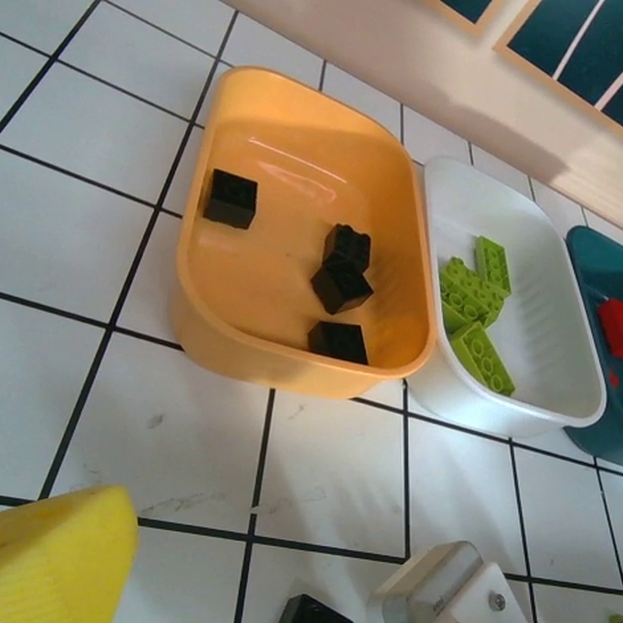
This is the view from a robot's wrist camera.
If the picture stays fixed, which way must the frame move to put the white plastic tray at (541, 337) in the centre, left or right? right
If you pull the white plastic tray at (541, 337) toward the centre of the photo, on which side of it are you, right or left? left
